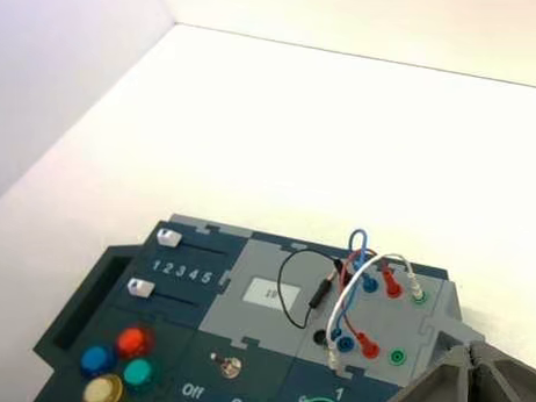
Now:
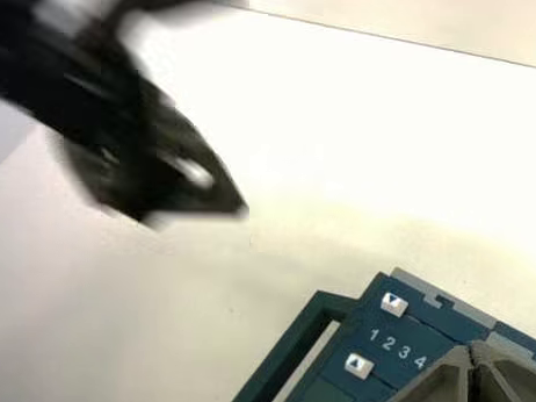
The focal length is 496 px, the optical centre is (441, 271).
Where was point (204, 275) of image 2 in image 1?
hidden
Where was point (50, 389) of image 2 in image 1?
hidden
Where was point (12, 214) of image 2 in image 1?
[31, 226]
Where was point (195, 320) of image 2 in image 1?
hidden
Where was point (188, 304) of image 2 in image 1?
hidden
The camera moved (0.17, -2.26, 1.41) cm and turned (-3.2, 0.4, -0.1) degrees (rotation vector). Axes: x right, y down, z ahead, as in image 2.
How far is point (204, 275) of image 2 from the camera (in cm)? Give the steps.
Match in image 1: hidden, so can't triangulate
Depth ≈ 54.2 cm
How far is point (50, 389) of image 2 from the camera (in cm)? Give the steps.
Match in image 1: hidden, so can't triangulate
Depth ≈ 50.0 cm
